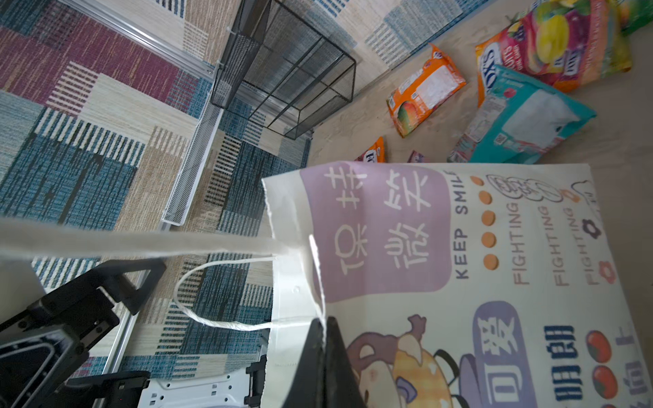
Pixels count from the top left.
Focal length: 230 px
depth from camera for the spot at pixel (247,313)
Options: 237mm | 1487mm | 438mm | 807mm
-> 807mm
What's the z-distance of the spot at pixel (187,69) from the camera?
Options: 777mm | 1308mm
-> 777mm
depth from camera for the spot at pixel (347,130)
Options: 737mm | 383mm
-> 737mm
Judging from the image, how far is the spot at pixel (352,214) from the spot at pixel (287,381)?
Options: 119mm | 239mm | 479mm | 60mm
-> 119mm
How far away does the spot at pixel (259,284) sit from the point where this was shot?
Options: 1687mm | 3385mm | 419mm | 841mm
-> 841mm
